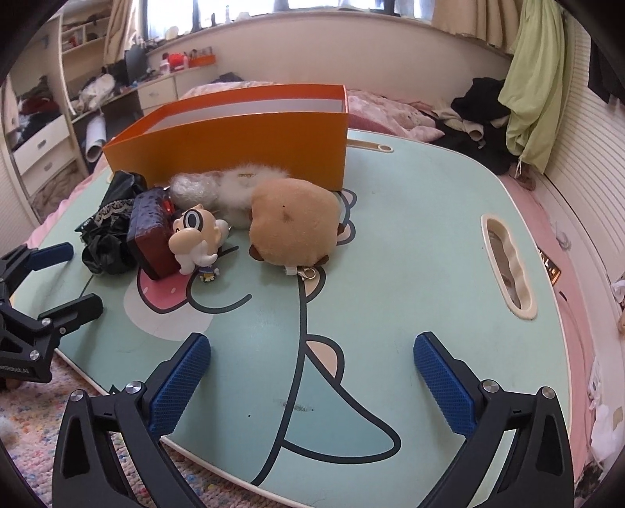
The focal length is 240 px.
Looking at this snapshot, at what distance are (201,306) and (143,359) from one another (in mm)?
51

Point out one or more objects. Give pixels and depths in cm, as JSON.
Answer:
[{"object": "tan plush", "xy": [293, 222], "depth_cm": 12.7}, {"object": "dark case", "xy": [150, 233], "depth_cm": 11.5}]

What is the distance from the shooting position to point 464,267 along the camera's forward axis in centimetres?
15.2

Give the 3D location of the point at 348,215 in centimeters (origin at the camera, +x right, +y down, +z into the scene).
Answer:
(2.4, -3.4, 18.0)

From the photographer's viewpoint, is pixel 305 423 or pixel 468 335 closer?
pixel 305 423

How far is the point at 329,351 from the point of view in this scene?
0.384 feet

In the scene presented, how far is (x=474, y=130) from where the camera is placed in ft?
2.662

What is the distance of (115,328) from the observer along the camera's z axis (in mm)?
116

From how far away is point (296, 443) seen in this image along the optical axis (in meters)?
0.087

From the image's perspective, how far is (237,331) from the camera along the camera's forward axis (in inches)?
4.81

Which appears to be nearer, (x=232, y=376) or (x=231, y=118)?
(x=232, y=376)

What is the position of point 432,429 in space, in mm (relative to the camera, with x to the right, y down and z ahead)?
(58, 85, 89)

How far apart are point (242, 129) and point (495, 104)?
3.846ft

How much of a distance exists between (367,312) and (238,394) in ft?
0.267

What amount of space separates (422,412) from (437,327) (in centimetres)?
5.0

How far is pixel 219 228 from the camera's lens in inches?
5.44

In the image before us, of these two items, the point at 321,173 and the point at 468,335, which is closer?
the point at 468,335

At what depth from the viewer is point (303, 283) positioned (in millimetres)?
142
